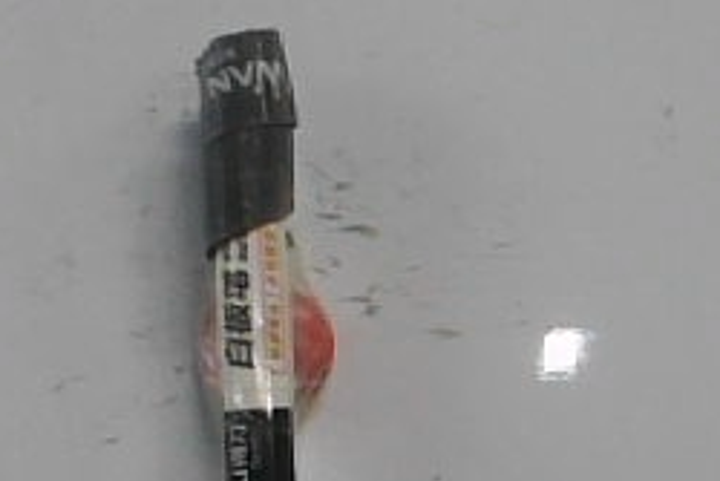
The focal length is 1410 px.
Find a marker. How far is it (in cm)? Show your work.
Position in the image: (249, 105)
Endpoints: (213, 361), (294, 357)
Apparent size = √((294 - 213)² + (361 - 357)²) = 81 px
True size ≈ 1.7 cm
Depth = focal length · true size / apparent size = 1410 · 1.7 / 81 = 29.6 cm
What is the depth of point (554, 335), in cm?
32.3
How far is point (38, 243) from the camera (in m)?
0.321
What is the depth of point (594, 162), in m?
0.327
